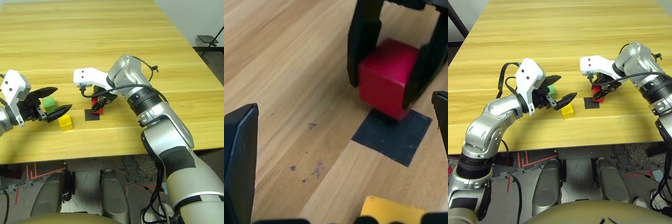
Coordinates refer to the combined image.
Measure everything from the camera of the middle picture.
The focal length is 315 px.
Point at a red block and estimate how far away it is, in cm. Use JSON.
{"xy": [387, 77], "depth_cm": 22.7}
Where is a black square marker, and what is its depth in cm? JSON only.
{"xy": [397, 134], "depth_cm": 25.7}
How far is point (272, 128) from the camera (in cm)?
26.8
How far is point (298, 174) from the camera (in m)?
0.236
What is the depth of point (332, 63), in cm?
32.0
